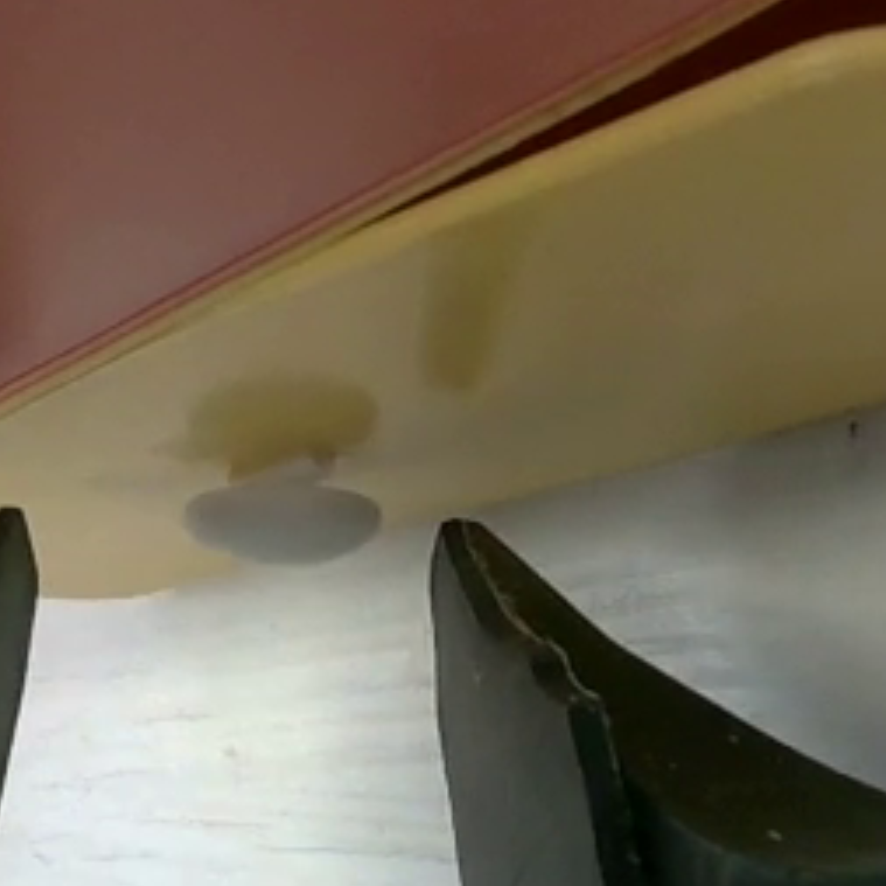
Query: Measure the width of the small white round knob from the image.
Result: Around 17 mm
Query: Compare the small white round knob with the yellow bottom drawer: which one is closer to the camera?
Result: The yellow bottom drawer
